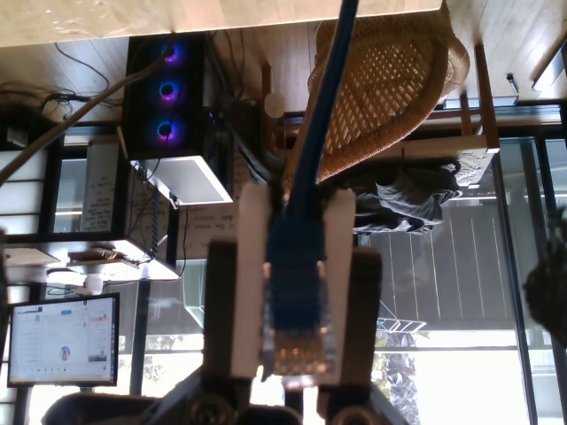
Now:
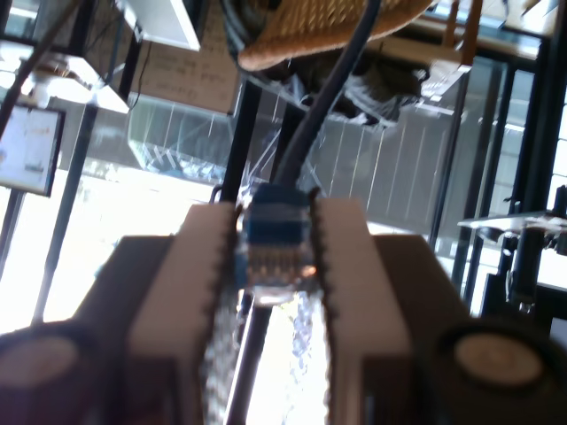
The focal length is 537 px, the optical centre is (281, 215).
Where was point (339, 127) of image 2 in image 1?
[385, 239]
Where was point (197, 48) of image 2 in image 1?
[230, 201]
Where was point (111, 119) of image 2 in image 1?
[165, 290]
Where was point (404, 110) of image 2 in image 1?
[445, 206]
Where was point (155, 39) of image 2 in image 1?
[191, 203]
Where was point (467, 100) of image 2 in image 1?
[505, 181]
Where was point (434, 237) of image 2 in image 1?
[522, 330]
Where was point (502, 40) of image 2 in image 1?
[521, 114]
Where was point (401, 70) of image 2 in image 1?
[430, 169]
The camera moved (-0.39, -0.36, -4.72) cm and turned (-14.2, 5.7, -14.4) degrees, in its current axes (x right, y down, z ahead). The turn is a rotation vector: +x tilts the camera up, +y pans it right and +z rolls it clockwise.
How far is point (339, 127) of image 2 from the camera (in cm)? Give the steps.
Match in image 1: (385, 239)
Lens distortion: small
Corrected for the turn = (385, 239) rotated by (14.2, -5.7, 14.4) degrees = (339, 125)
Disparity in y = 125 - 127 = -2 px, too small to triangulate
Estimated depth ≈ 293.2 cm
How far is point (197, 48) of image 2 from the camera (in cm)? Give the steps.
Match in image 1: (230, 201)
Lens distortion: small
Corrected for the turn = (230, 201) rotated by (14.2, -5.7, 14.4) degrees = (195, 44)
Disparity in y = 44 - 48 = -4 px, too small to triangulate
Estimated depth ≈ 194.1 cm
